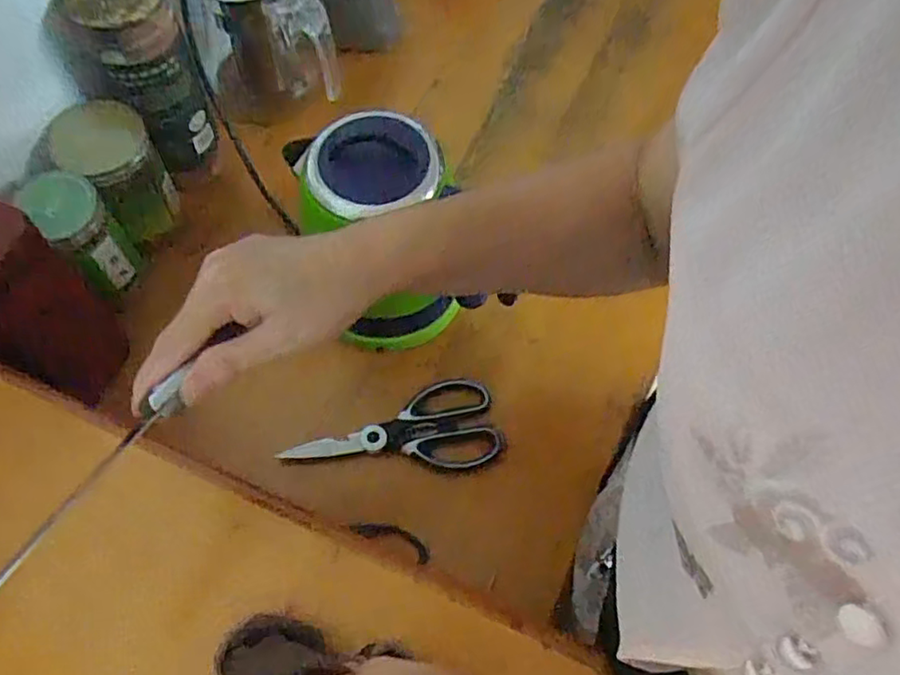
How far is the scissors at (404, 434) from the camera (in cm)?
58.1
